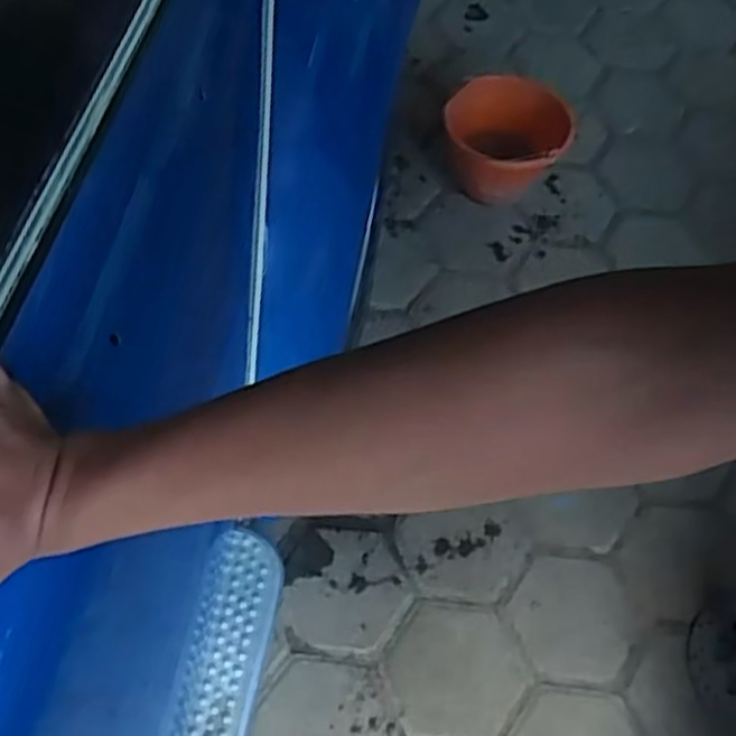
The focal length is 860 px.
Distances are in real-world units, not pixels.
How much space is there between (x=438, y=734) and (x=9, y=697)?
0.58 meters

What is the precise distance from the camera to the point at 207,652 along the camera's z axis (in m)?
0.98

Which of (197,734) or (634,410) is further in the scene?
(197,734)

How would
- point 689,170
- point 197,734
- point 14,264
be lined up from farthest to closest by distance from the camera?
point 689,170, point 197,734, point 14,264

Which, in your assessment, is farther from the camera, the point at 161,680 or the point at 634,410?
the point at 161,680

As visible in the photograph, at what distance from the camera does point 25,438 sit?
0.37 metres

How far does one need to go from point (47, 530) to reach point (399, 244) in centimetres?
123.7

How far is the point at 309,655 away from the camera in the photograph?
4.020ft

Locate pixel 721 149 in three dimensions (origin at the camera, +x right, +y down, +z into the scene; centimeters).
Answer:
(66.2, -40.9, 161.9)

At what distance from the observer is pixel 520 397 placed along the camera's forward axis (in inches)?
11.80

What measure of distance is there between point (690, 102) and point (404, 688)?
47.09 inches

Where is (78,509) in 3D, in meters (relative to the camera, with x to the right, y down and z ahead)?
(-0.124, 0.061, 0.369)

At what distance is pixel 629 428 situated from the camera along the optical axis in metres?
0.29

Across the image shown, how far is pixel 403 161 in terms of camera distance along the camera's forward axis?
166.4cm

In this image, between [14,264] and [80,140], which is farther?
[80,140]

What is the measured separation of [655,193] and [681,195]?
0.05m

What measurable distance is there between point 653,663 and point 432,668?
312mm

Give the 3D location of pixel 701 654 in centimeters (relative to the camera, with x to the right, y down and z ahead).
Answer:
(47.3, 40.7, 123.9)

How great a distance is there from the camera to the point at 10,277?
41.3cm

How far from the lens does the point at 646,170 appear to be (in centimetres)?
159.6

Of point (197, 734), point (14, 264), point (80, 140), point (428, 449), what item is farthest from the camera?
point (197, 734)

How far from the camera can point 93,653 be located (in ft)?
3.96

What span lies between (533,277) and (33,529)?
1.29 meters
